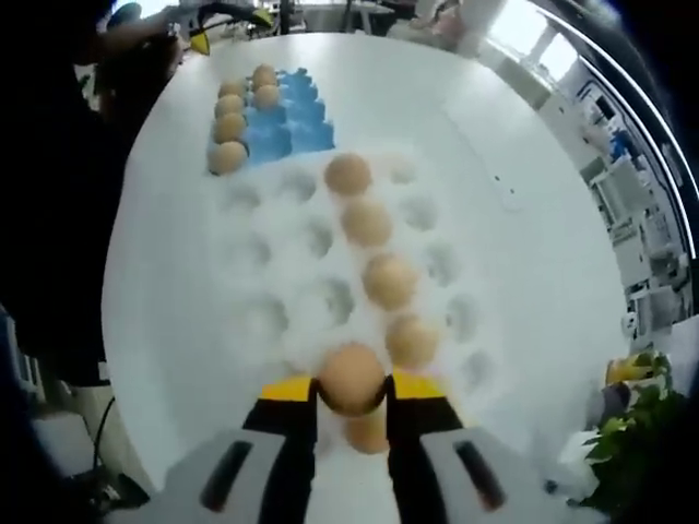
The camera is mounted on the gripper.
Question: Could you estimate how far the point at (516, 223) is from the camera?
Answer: 264 millimetres

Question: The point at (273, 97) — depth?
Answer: 206 millimetres

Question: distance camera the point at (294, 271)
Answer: 169 millimetres

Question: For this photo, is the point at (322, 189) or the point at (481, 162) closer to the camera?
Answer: the point at (322, 189)

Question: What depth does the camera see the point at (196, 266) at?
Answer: 185 millimetres

